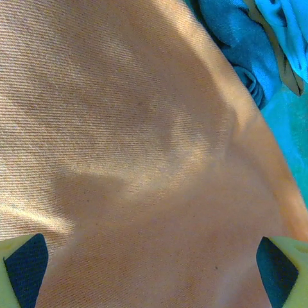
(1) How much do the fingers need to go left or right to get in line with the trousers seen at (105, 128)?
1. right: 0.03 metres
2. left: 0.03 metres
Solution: 2
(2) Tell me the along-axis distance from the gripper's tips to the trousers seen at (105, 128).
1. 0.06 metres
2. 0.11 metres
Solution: 1
